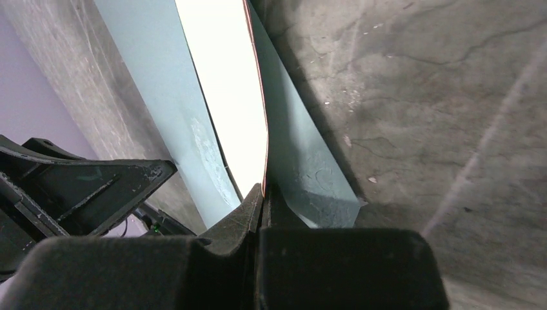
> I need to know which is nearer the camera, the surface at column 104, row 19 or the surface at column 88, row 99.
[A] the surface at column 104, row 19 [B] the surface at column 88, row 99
[A] the surface at column 104, row 19
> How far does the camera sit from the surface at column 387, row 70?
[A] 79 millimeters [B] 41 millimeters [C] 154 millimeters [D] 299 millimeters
[A] 79 millimeters
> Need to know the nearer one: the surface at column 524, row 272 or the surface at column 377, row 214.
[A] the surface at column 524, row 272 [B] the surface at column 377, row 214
[A] the surface at column 524, row 272
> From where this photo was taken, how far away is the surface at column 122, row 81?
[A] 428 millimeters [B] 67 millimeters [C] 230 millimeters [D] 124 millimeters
[C] 230 millimeters
